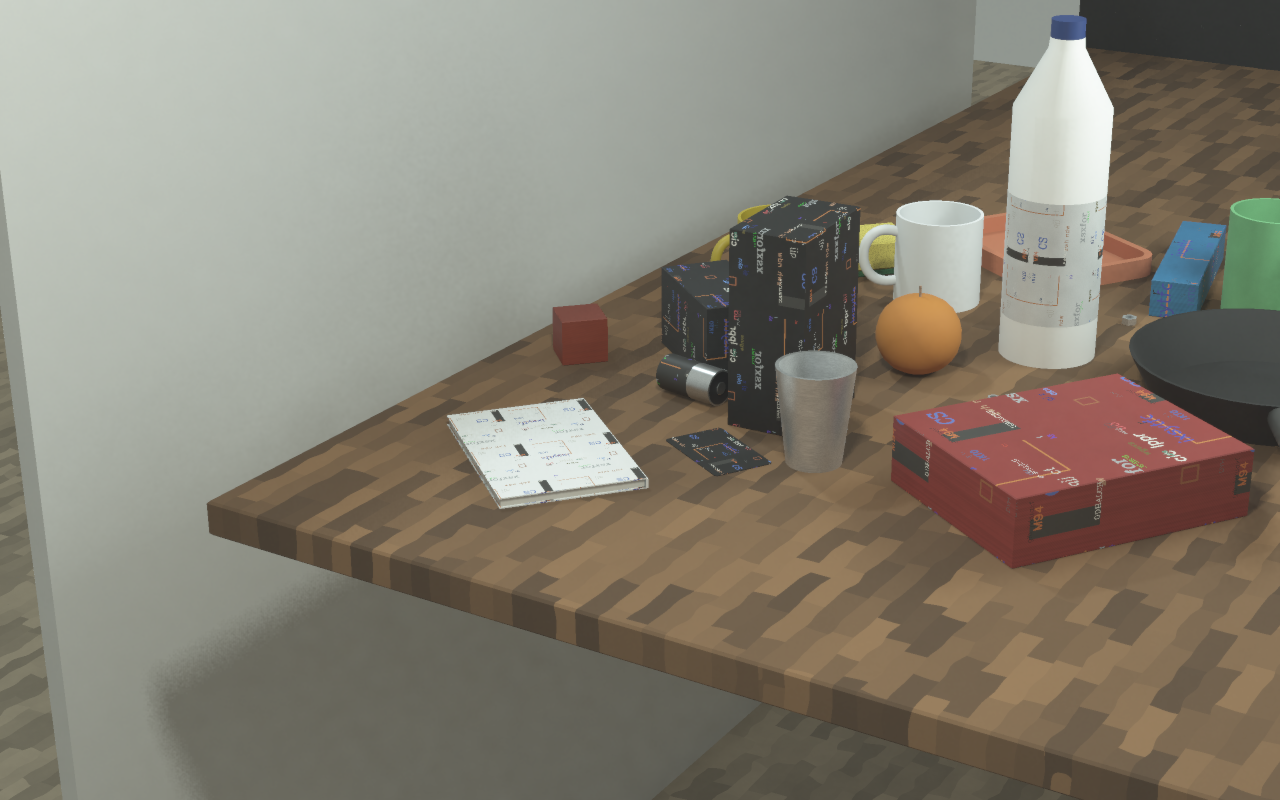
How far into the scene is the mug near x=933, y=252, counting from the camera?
Around 2.07 m.

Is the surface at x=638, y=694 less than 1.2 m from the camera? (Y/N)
N.

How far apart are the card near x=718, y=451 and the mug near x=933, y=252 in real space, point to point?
Around 0.40 m.

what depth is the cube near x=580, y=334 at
Around 1.96 m.

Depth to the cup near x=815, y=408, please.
Around 1.71 m.

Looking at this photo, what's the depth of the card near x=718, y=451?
Around 1.78 m.

